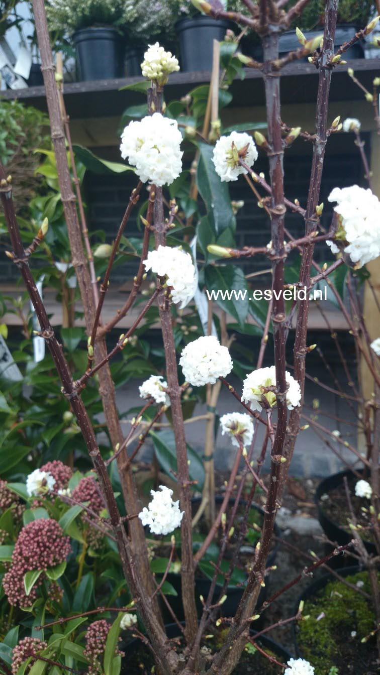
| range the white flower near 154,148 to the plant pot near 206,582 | 54.0 cm. |
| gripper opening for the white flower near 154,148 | 5.2 cm. |
